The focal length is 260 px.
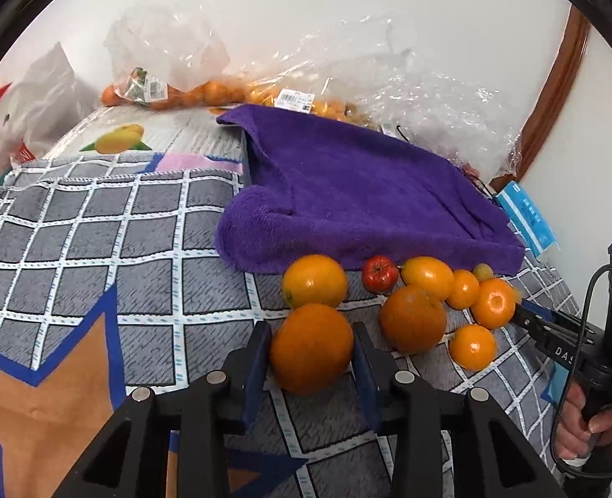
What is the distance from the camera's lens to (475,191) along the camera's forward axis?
1.030 ft

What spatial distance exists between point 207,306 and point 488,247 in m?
0.244

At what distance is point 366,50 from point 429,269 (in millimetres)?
393

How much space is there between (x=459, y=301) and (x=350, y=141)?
0.238 m

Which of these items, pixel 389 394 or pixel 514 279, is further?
pixel 514 279

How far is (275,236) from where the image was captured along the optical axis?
0.134 m

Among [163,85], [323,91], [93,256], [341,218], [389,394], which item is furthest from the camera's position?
[323,91]

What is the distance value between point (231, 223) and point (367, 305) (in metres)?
0.095

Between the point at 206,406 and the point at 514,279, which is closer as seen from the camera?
the point at 206,406

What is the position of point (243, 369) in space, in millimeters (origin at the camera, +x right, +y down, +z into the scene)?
(-22, 41, 79)

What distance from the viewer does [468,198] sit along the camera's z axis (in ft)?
1.048

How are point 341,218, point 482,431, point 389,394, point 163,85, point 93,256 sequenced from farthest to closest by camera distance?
point 163,85 > point 341,218 > point 93,256 > point 389,394 > point 482,431

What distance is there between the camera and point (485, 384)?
0.131 meters

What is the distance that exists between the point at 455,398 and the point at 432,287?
0.350ft

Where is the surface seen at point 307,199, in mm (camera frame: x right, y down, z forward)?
(1, -40, 207)

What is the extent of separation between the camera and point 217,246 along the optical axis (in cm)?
13.7

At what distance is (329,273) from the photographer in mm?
128

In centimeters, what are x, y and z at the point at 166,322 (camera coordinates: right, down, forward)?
(-6.9, 3.5, 11.0)

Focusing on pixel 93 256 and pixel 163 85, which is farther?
pixel 163 85

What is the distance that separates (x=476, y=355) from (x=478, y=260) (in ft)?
0.373

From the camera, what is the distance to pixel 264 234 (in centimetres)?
13.2

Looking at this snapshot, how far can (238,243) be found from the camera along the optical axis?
135mm

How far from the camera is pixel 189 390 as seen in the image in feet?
0.215
